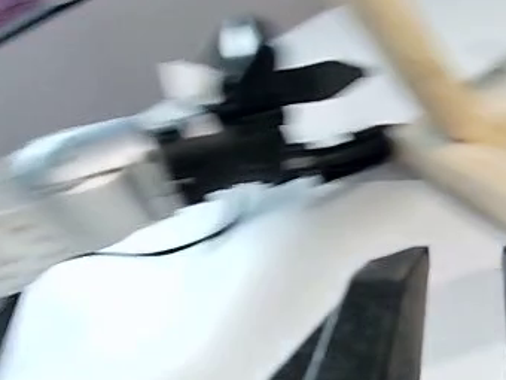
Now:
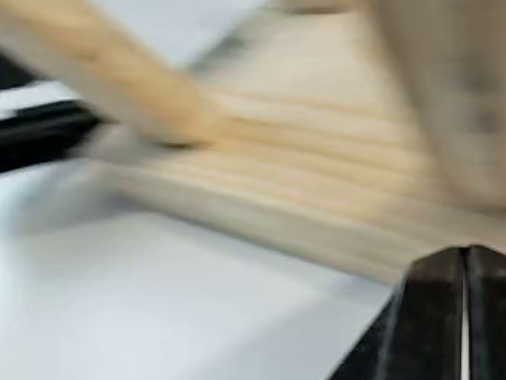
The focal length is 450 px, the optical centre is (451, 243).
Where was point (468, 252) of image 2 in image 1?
on the gripper
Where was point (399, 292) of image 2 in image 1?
on the gripper
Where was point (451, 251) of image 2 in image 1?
on the gripper
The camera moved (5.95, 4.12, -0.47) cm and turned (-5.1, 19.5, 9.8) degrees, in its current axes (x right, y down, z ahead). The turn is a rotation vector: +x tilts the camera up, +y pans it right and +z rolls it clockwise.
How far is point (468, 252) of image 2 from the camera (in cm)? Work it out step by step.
In image 1: it moves with the camera, so can't triangulate
Estimated depth ≈ 8.8 cm
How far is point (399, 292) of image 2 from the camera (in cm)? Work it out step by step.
In image 1: it moves with the camera, so can't triangulate
Estimated depth ≈ 7.6 cm
